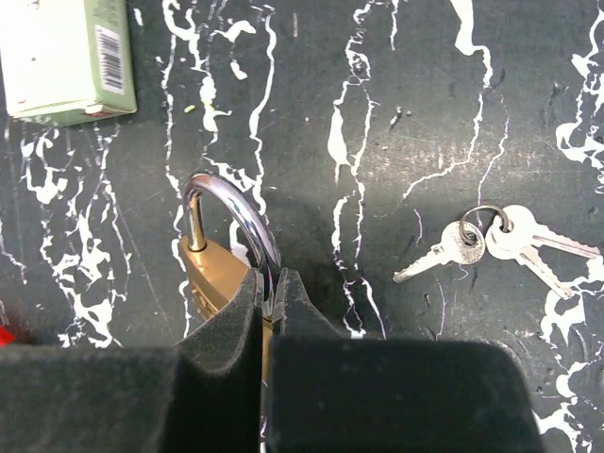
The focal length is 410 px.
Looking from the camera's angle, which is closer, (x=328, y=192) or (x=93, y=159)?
(x=328, y=192)

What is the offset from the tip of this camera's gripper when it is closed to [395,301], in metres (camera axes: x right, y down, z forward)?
(0.055, 0.017, 0.047)

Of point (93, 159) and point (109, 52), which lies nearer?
point (109, 52)

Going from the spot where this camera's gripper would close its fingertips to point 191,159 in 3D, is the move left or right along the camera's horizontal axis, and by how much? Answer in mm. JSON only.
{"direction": "left", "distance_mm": 50}

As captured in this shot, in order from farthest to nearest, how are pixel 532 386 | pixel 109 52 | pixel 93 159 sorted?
pixel 93 159 > pixel 109 52 > pixel 532 386

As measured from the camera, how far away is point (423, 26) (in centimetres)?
18.6

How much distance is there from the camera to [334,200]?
201mm

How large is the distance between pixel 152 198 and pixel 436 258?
15.4 cm

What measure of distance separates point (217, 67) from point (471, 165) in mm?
136

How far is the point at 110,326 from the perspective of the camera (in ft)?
0.789

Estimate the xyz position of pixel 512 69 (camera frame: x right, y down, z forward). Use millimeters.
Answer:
(91, -68, 178)

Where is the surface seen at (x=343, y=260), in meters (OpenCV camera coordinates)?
(0.020, 0.017, 0.202)

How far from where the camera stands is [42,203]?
0.817 ft

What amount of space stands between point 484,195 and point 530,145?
0.028m

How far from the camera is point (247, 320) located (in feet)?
0.308

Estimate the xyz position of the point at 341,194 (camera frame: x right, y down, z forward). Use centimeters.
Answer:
(1.9, -1.5, 20.0)

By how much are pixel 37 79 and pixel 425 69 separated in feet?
0.625

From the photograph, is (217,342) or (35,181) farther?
(35,181)

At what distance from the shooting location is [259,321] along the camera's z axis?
9.6 centimetres

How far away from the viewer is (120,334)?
23.9cm

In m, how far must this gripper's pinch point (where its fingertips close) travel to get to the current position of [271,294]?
0.025

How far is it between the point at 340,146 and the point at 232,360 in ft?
0.487

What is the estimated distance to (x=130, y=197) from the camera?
23.2cm

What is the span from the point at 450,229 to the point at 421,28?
0.303 feet

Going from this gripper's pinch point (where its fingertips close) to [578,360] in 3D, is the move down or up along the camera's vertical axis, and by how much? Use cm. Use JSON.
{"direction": "down", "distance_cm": 3.9}

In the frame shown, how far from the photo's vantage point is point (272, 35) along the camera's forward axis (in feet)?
0.673

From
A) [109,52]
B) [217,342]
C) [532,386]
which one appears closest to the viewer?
[217,342]
